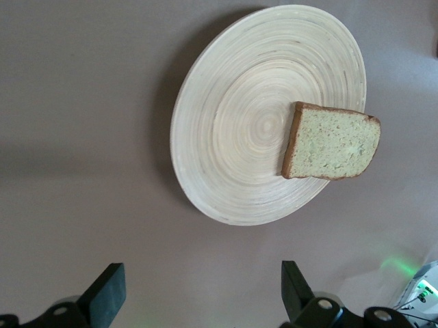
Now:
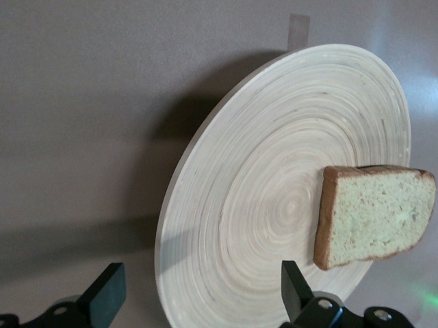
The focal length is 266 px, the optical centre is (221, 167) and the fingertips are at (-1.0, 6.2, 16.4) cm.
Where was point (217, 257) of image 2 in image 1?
[209, 143]
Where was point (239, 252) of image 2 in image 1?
[225, 147]
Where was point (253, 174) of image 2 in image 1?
[241, 92]
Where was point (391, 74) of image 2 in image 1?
[349, 35]
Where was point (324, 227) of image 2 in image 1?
[290, 146]
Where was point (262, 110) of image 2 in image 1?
[249, 44]
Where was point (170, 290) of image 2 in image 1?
[177, 148]
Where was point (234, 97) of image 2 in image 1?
[229, 30]
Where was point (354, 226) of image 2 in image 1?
[312, 149]
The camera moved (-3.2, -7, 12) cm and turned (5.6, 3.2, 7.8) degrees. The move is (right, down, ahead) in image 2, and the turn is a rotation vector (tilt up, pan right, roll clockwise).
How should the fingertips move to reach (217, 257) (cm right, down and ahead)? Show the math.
Same point in image 1: (209, 143)
Lens distortion: small
With the camera's turn undone = (209, 143) rotated by (-5.6, -3.2, -7.8) degrees = (193, 172)
Shift in y = 172 − 257 = -85 px
Pixels from centre = 172 − 167 = 5 px
Depth = (focal length × move down − pixels from centre × move ahead) / shift = (266 × (-7) − 5 × 12) / (-85) = (-1862 − 60) / (-85) = -1922 / (-85) = 22.6 cm
Right of the camera = (x − centre x) × depth / focal length = (217 − 221) × 22.6 / 266 = -0.3 cm
Down from the camera = (y − centre y) × depth / focal length = (257 − 167) × 22.6 / 266 = 7.6 cm
Offset = (right, down, depth) − fingertips = (-0.3, 7.6, 22.6) − (-1.0, 6.2, 16.4) = (0.7, 1.4, 6.2) cm
Between the fingers? no
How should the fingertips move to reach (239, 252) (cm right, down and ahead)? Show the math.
Same point in image 1: (225, 147)
Lens distortion: small
With the camera's turn undone = (225, 147) rotated by (-5.6, -3.2, -7.8) degrees = (209, 174)
Shift in y = 174 − 252 = -78 px
Pixels from centre = 174 − 167 = 7 px
Depth = (focal length × move down − pixels from centre × move ahead) / shift = (266 × (-7) − 7 × 12) / (-78) = (-1862 − 84) / (-78) = -1946 / (-78) = 24.9 cm
Right of the camera = (x − centre x) × depth / focal length = (239 − 221) × 24.9 / 266 = 1.7 cm
Down from the camera = (y − centre y) × depth / focal length = (252 − 167) × 24.9 / 266 = 8.0 cm
Offset = (right, down, depth) − fingertips = (1.7, 8.0, 24.9) − (-1.0, 6.2, 16.4) = (2.7, 1.8, 8.5) cm
Between the fingers? no
